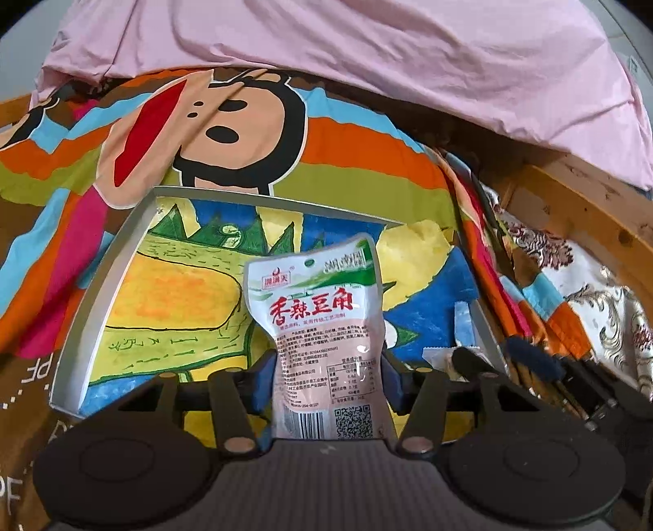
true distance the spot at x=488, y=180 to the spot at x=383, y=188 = 17 inches
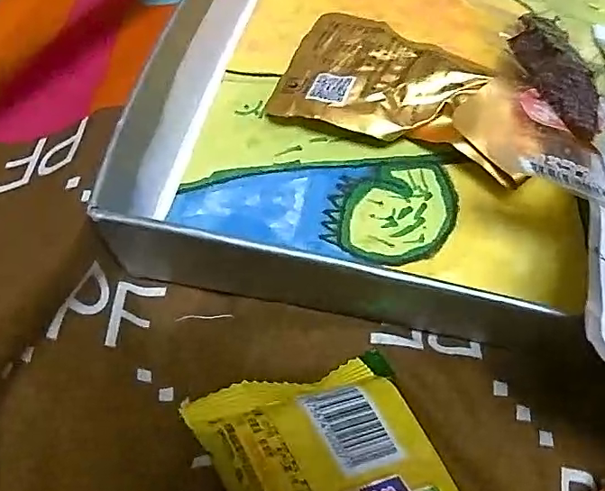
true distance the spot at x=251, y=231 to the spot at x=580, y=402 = 4 inches
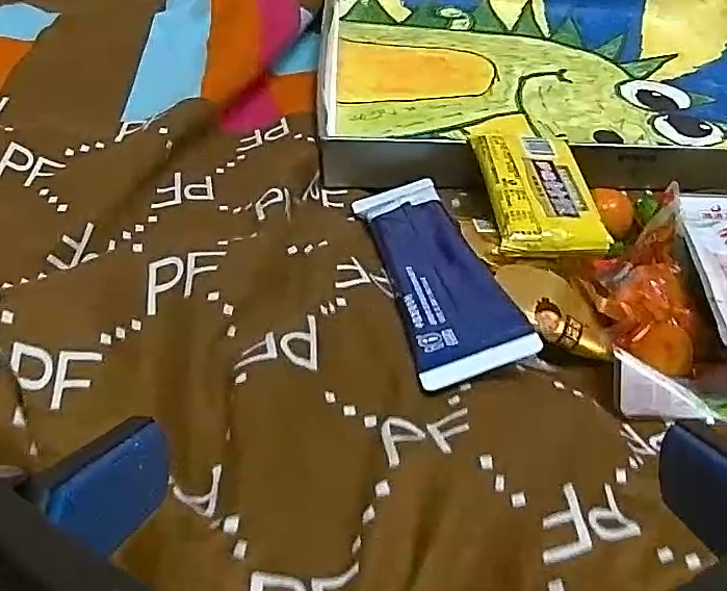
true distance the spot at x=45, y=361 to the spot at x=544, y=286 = 8 inches
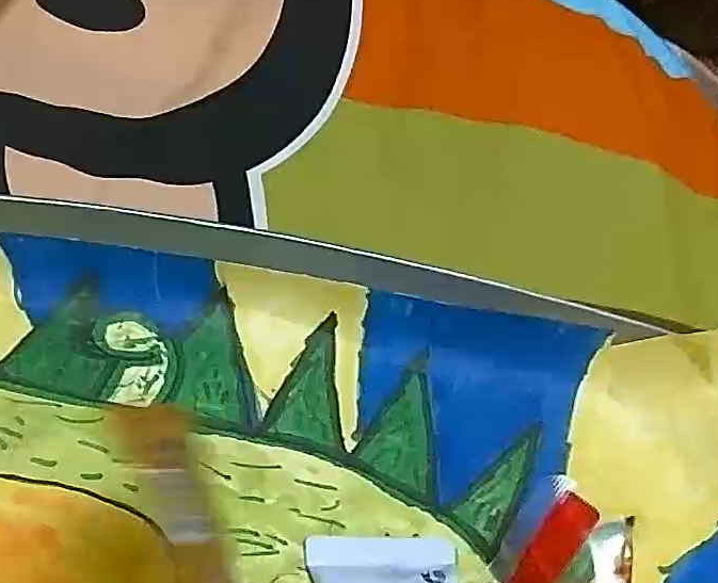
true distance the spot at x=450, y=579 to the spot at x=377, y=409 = 3 inches
